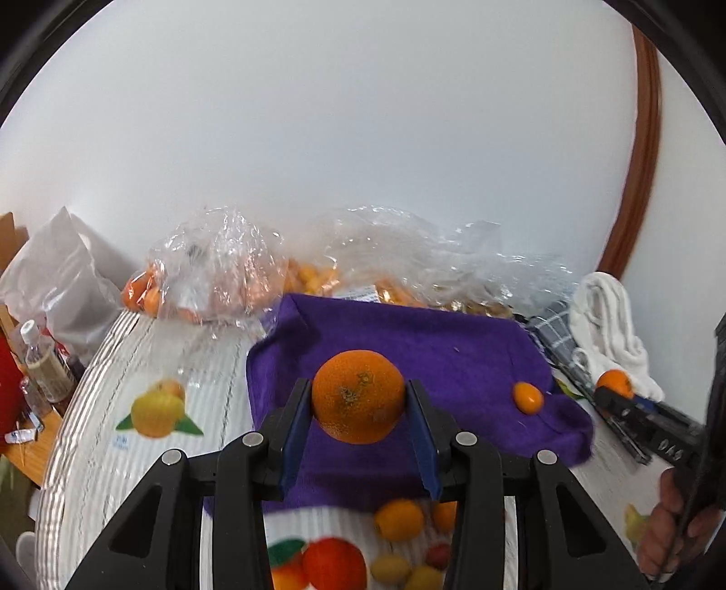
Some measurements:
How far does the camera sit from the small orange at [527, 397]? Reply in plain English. About 0.261 metres from the camera.
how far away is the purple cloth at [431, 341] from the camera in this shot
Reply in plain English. It's about 0.346 metres away.
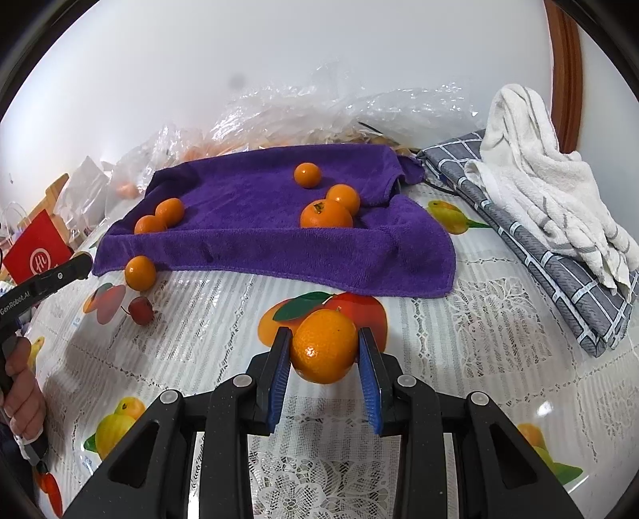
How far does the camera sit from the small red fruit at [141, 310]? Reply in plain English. About 0.156 metres from the camera.
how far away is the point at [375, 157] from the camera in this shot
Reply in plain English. It's about 0.289 metres away.
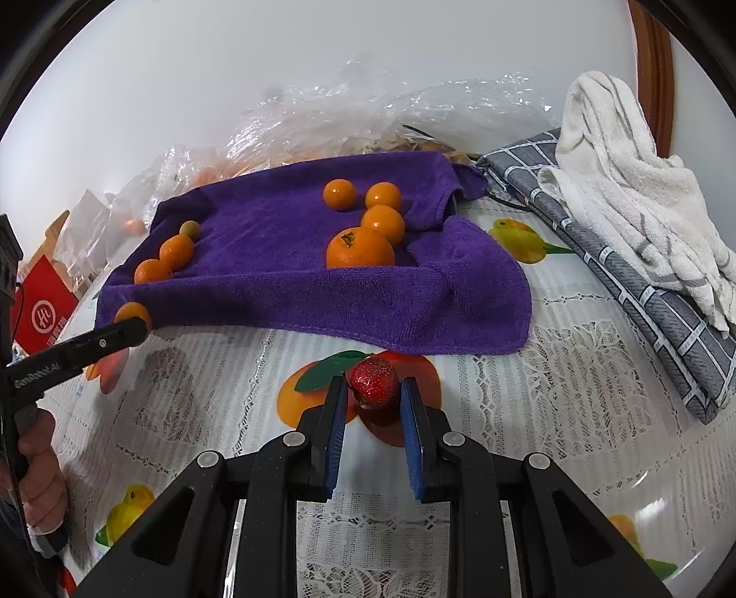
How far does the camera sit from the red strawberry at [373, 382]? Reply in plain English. About 0.114 metres from the camera.
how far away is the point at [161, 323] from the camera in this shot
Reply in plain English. It's about 0.187 metres away.
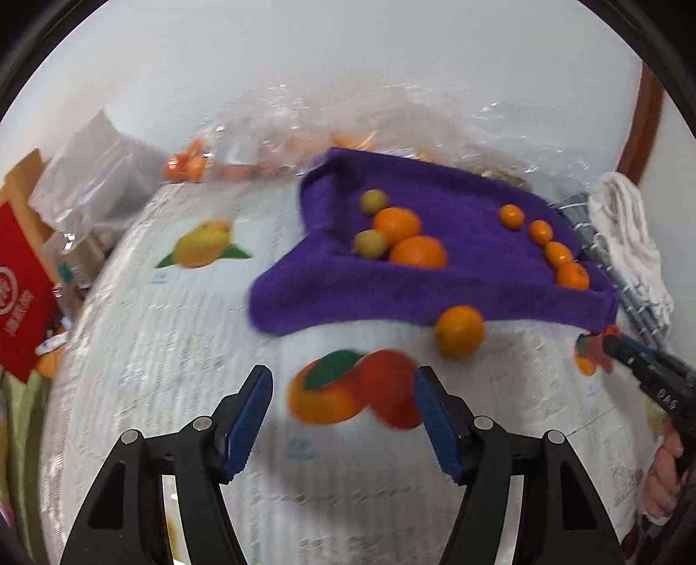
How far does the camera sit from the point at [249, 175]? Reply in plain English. About 0.278 metres from the camera.
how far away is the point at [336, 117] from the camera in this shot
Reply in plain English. It's about 0.307 metres away.
